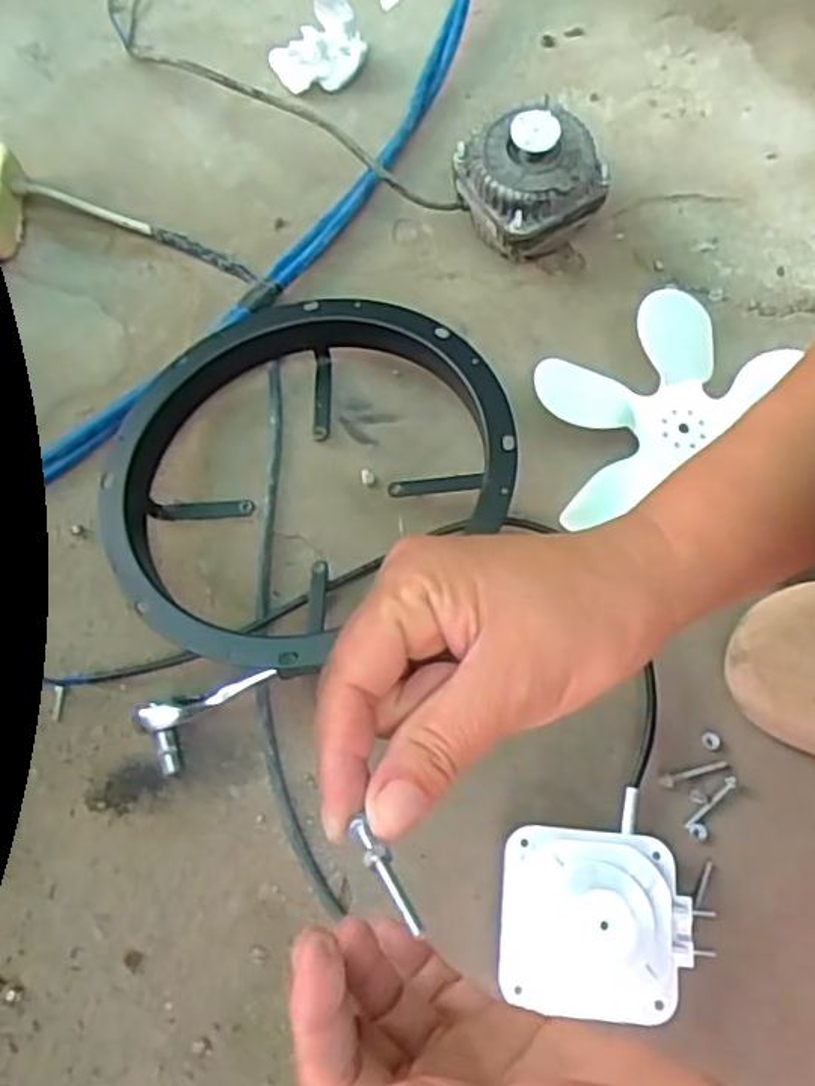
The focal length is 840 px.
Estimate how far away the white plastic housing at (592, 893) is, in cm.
42.1
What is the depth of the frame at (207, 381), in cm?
50.8
